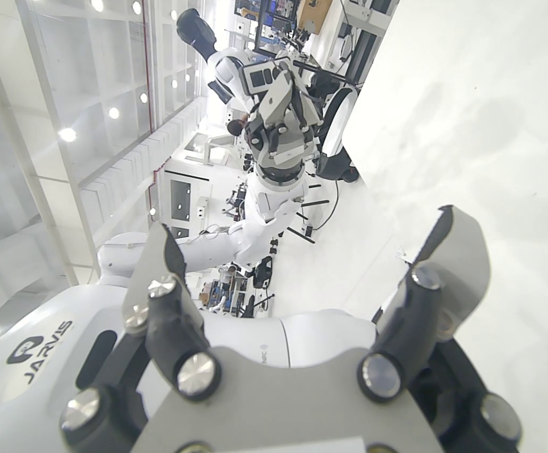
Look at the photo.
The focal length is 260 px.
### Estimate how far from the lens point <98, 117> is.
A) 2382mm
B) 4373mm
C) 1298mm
B

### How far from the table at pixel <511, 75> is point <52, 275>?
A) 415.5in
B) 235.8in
B

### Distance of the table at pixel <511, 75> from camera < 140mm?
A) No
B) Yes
A

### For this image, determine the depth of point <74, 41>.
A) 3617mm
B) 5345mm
A

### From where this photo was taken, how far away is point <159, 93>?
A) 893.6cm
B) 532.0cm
B

